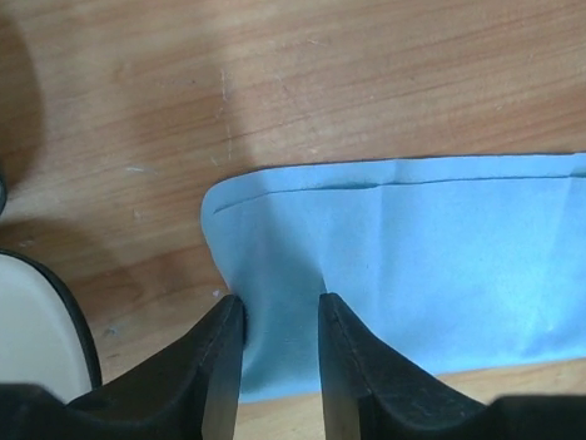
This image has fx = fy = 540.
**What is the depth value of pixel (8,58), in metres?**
About 0.119 m.

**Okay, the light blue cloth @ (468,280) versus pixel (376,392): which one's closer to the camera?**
Pixel (376,392).

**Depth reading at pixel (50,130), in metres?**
About 0.126 m.

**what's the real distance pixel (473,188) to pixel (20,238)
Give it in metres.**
About 0.122 m.

